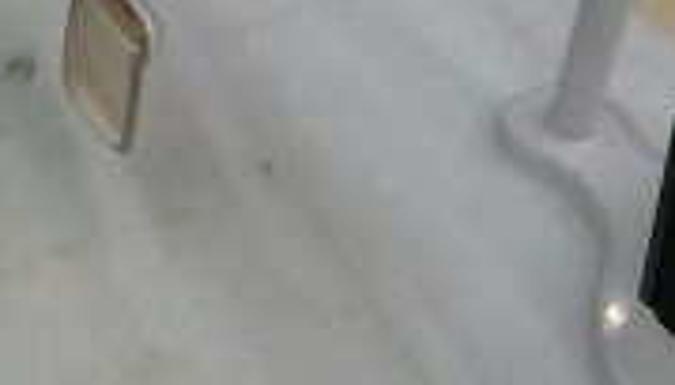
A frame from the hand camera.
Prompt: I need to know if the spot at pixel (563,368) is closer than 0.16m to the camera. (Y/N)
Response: N

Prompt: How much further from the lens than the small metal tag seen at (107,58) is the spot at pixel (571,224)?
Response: 0.128m

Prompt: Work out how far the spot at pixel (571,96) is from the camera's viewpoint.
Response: 0.382m

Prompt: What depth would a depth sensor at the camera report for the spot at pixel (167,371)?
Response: 0.299m

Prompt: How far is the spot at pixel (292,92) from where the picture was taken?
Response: 0.427m

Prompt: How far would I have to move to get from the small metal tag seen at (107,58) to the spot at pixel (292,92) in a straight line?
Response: 0.188m

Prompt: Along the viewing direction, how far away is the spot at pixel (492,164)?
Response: 0.398m

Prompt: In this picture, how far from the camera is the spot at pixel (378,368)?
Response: 0.312m

